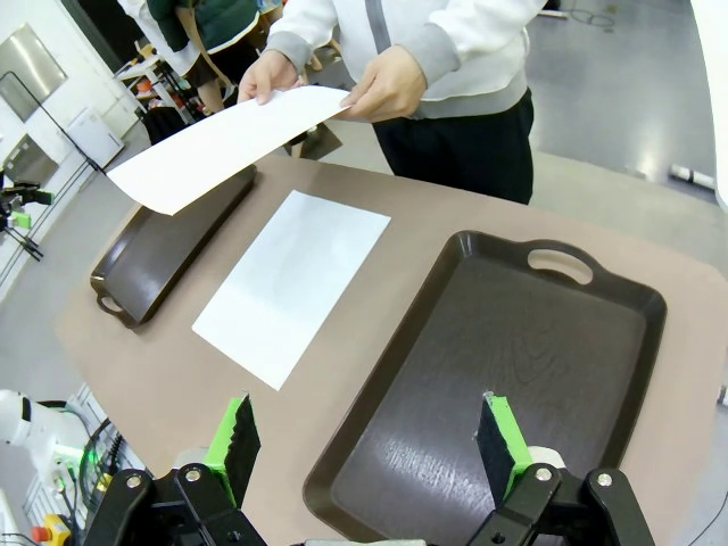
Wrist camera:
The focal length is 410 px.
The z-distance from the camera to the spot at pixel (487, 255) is 50.8 cm.
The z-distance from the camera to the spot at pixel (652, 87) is 174.5 cm.
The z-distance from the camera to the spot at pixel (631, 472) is 32.8 cm.
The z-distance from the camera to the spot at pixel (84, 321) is 74.7 cm.
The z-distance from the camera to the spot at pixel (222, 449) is 10.4 cm.
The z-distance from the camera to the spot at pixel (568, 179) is 161.1 cm.
